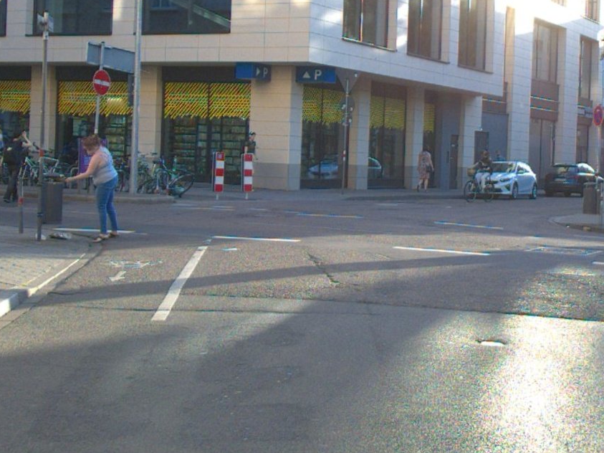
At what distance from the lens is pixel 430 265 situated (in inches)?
587

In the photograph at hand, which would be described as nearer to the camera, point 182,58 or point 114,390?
point 114,390

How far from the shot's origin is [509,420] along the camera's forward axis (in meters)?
6.71

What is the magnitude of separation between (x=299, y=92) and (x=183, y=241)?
19.9m

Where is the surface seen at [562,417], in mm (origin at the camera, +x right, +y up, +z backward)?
(1550, -1083, -6922)

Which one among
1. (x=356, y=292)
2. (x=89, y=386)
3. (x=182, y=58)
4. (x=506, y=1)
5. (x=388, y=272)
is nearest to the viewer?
(x=89, y=386)

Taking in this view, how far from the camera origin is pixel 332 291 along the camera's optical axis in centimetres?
1208

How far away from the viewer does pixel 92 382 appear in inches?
302

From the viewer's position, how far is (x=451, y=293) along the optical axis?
40.3ft

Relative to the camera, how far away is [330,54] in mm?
35940

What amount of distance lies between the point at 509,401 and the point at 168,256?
883 centimetres

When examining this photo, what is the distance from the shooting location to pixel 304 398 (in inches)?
289

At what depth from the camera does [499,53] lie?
49.2m

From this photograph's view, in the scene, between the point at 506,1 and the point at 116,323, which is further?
the point at 506,1

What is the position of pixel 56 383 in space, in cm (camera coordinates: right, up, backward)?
(-158, -96, -762)

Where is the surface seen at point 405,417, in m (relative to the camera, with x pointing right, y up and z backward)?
(0.60, -1.05, -6.73)

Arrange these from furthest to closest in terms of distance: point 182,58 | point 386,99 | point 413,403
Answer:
point 386,99, point 182,58, point 413,403

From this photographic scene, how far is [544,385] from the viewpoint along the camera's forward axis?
7.84 m

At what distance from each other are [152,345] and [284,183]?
28.0 m

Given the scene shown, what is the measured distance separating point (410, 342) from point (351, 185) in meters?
32.1

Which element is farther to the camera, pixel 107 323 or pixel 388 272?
pixel 388 272

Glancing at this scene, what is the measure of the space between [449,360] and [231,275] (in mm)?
5257

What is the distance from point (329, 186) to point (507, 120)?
17277 mm
